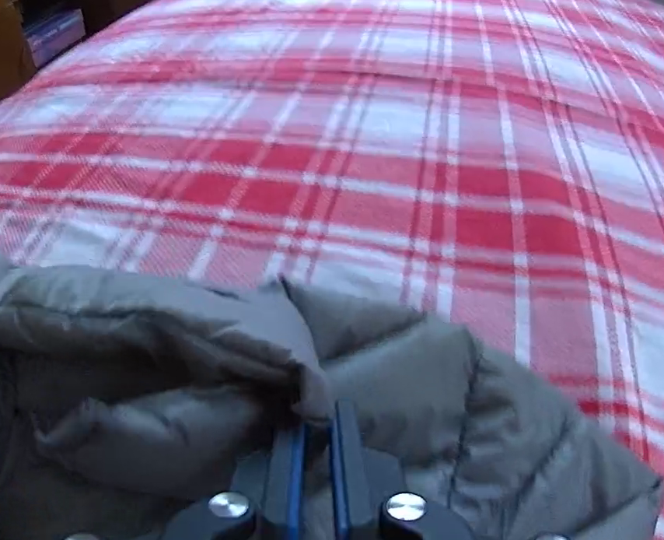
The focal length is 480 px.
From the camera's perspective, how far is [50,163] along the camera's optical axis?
1.021ft

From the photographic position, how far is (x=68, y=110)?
1.226 ft

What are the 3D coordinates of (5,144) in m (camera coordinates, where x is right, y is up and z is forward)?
(-0.292, 0.118, 0.347)

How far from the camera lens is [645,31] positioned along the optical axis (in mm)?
548

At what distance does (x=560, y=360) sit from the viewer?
0.187 metres

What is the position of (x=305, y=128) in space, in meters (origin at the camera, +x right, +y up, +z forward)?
(-0.017, 0.096, 0.316)

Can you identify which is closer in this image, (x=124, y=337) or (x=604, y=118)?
(x=124, y=337)

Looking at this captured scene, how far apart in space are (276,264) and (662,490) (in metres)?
0.194

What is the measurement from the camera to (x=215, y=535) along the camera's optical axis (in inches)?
2.60

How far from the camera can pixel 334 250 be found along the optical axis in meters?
0.236

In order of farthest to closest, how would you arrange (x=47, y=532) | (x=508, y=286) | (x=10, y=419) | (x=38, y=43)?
(x=38, y=43) → (x=508, y=286) → (x=10, y=419) → (x=47, y=532)

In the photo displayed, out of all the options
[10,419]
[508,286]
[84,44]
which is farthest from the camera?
[84,44]

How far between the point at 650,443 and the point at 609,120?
278 mm

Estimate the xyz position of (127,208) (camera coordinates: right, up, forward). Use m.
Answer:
(-0.123, 0.038, 0.269)

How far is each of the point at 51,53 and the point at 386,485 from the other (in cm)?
177.5

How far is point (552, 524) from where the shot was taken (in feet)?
0.396

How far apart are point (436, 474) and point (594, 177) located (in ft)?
0.749

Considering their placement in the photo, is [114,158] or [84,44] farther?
[84,44]

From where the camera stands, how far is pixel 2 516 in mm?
123

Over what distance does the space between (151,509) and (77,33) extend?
182.9cm

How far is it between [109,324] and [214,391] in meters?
0.037

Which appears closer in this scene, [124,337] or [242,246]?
[124,337]

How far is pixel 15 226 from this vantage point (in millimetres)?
266
